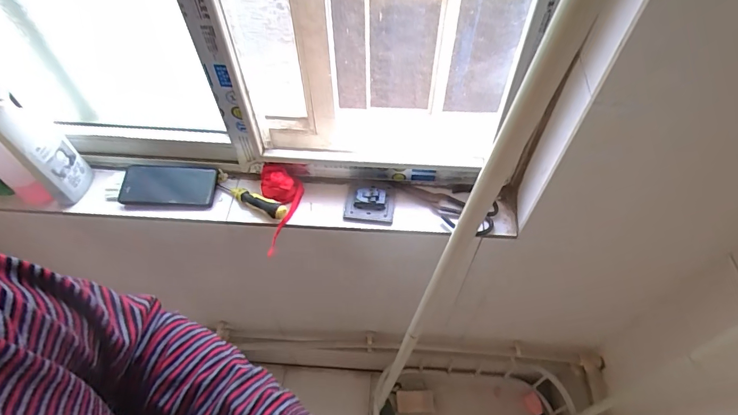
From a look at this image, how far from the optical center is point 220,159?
78.0cm

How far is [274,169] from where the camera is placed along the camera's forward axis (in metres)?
0.76

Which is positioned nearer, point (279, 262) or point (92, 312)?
point (92, 312)

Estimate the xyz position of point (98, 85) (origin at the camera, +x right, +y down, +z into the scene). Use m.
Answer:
(-0.466, -0.210, 0.714)

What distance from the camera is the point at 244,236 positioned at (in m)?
0.80

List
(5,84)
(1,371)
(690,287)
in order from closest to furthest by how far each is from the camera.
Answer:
(1,371) < (5,84) < (690,287)

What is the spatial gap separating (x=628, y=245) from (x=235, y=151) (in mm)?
757

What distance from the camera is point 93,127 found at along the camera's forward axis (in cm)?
75.4

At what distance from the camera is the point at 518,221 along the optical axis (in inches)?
27.49

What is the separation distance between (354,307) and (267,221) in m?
0.42

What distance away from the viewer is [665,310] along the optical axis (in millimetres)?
894

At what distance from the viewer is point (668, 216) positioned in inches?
28.51

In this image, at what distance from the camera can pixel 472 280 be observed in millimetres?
879

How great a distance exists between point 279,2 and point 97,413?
53.2 cm

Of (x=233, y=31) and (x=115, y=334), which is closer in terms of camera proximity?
(x=115, y=334)

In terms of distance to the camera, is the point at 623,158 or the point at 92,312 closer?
the point at 92,312

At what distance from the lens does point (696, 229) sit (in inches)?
28.93

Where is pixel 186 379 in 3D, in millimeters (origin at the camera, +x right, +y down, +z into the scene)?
(-146, 137, 331)

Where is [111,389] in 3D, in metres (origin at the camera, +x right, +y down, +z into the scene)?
(-0.196, 0.138, 0.315)

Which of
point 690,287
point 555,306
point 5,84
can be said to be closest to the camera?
point 5,84

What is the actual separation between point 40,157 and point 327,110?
47.1cm

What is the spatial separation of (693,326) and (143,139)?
1186 mm

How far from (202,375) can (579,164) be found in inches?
21.56
